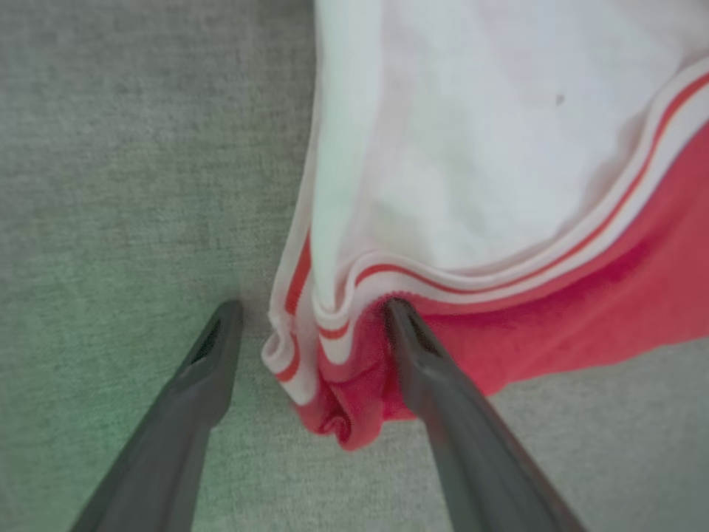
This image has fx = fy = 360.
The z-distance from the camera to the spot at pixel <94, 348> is 8.0 cm.
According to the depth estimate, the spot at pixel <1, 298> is 7.4 cm from the camera.
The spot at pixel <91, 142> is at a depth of 7.4 cm.
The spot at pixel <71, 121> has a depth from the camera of 7.2 cm.
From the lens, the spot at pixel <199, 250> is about 8.2 cm away.
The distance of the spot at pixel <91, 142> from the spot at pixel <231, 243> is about 3.8 cm.
